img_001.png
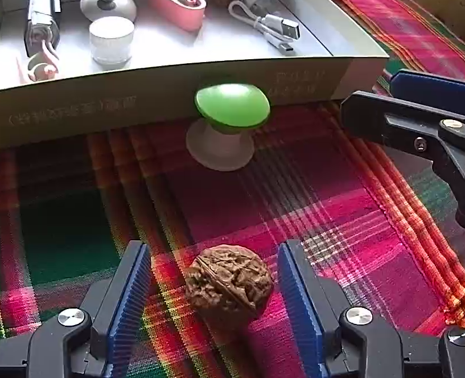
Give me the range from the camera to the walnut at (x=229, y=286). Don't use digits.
eleven centimetres

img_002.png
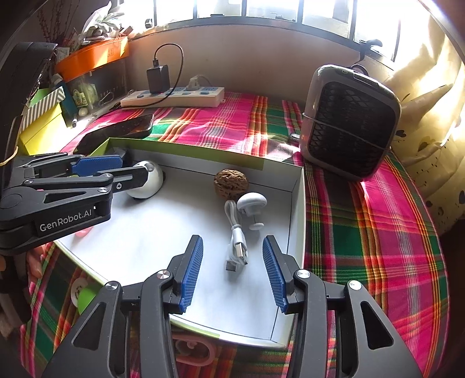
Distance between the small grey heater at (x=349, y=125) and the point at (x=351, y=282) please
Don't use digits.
sixteen centimetres

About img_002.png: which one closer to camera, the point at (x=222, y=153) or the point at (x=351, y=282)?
the point at (x=351, y=282)

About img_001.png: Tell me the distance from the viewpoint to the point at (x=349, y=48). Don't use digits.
twenty-two centimetres

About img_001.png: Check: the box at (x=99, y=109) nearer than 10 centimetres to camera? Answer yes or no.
no

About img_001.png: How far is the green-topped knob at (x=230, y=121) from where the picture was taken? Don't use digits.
fourteen centimetres

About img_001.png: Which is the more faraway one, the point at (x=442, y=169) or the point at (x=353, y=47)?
the point at (x=353, y=47)

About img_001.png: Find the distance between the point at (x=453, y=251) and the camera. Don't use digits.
seventeen centimetres

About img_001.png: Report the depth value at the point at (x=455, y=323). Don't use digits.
fourteen centimetres

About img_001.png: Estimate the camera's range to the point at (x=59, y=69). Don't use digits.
fifteen centimetres

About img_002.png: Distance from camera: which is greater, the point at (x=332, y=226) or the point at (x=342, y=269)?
the point at (x=332, y=226)

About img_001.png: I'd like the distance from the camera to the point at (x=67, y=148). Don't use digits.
fifteen centimetres

